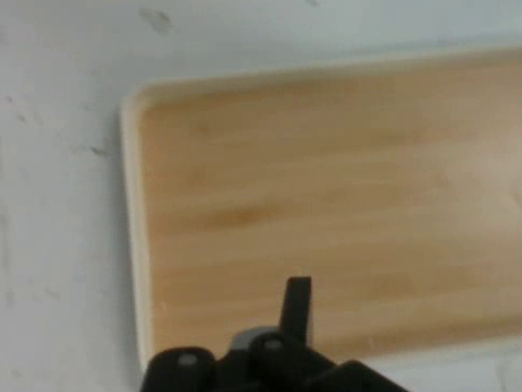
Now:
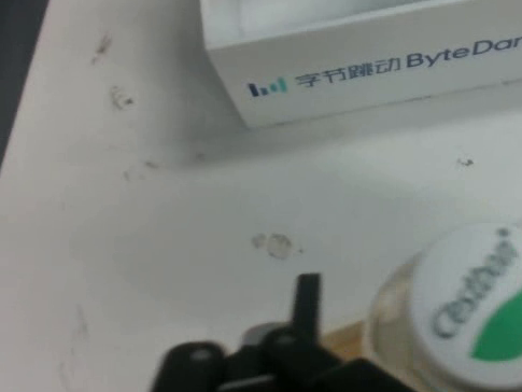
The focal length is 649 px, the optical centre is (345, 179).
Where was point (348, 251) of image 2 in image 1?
[209, 38]
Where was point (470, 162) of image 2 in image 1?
[317, 3]
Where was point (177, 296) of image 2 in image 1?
[74, 35]
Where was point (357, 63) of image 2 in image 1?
out of view
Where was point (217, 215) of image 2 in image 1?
out of view
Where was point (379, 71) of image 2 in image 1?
out of view
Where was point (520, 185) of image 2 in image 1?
[343, 27]
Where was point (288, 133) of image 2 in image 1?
out of view
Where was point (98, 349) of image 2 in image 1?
[7, 55]
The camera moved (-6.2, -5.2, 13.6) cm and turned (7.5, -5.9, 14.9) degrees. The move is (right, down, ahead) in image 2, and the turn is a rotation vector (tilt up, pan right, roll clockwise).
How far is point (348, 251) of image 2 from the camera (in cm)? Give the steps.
Same point in image 1: (209, 38)
Lens distortion: small
Without the rotation = (209, 38) rotated by (-7.5, 5.9, -14.9) degrees = (259, 155)
Disparity in y = 155 - 251 = -96 px
Pixels from centre = 155 - 179 = -24 px
Depth = (focal length * move down - pixels from centre * move ahead) / disparity = (649 * (-5.2) - (-24) * 13.6) / (-96) = (-3374.8 - (-326.4)) / (-96) = -3048.4 / (-96) = 31.8 cm
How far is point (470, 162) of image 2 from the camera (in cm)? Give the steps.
Same point in image 1: (317, 3)
Lens distortion: small
Without the rotation = (317, 3) rotated by (-7.5, 5.9, -14.9) degrees = (351, 95)
Disparity in x = 351 - 470 = -119 px
Pixels from centre = 351 - 345 = 6 px
Depth = (focal length * move right - pixels from centre * move ahead) / disparity = (649 * (-6.2) - 6 * 13.6) / (-119) = (-4023.8 - 81.6) / (-119) = -4105.4 / (-119) = 34.5 cm
